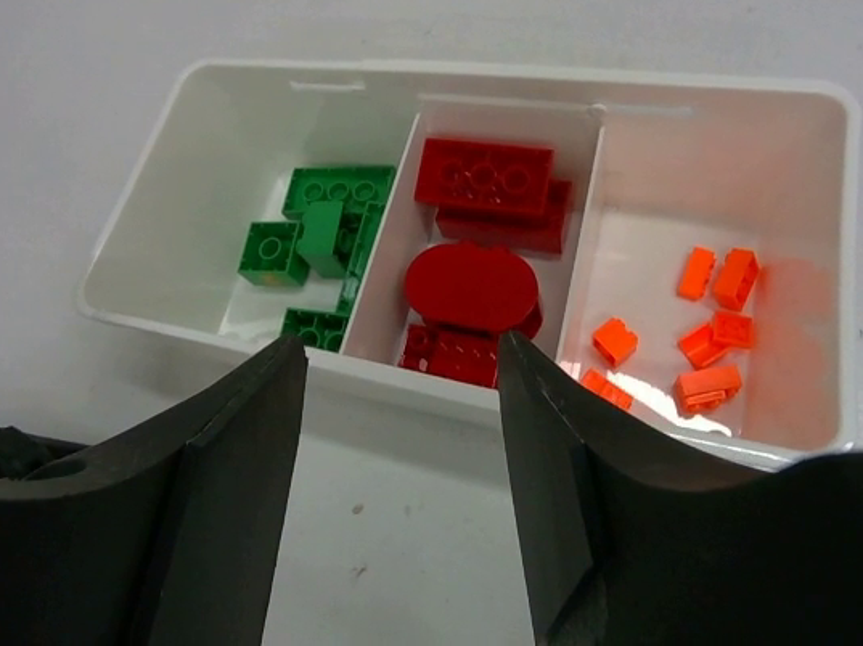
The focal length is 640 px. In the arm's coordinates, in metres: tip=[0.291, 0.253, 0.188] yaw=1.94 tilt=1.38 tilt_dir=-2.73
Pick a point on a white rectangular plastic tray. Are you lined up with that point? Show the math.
White rectangular plastic tray: pixel (678, 163)
Where the gripper would land, going straight down: (505, 474)
Offset right in the picture ≈ 0.095 m
Offset up in the picture ≈ 0.120 m
Picture right, in the arm's axes = (cos(yaw), sin(yaw)) = (cos(1.94), sin(1.94)) = (-0.361, 0.933)
Picture up, in the arm's axes = (-sin(yaw), cos(yaw)) = (-0.933, -0.361)
Move = offset right × picture right + offset up × picture up = 0.095 × (-0.361, 0.933) + 0.120 × (-0.933, -0.361) = (-0.146, 0.045) m
Target = tip + move = (0.291, 0.253) + (-0.146, 0.045) = (0.145, 0.298) m
Length of the move = √((-0.146)² + 0.045²) = 0.153 m
Lined up (within 0.02 m)? 0.153 ≥ 0.02, so no
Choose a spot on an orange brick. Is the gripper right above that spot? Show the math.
Orange brick: pixel (699, 267)
Where the gripper would land, going straight down: (505, 474)
Offset right in the picture ≈ 0.099 m
Offset up in the picture ≈ 0.085 m
Picture right, in the arm's axes = (cos(yaw), sin(yaw)) = (cos(1.94), sin(1.94)) = (-0.361, 0.933)
Picture up, in the arm's axes = (-sin(yaw), cos(yaw)) = (-0.933, -0.361)
Move = offset right × picture right + offset up × picture up = 0.099 × (-0.361, 0.933) + 0.085 × (-0.933, -0.361) = (-0.115, 0.062) m
Target = tip + move = (0.291, 0.253) + (-0.115, 0.062) = (0.176, 0.315) m
Length of the move = √((-0.115)² + 0.062²) = 0.131 m
Lined up (within 0.02 m)? 0.131 ≥ 0.02, so no
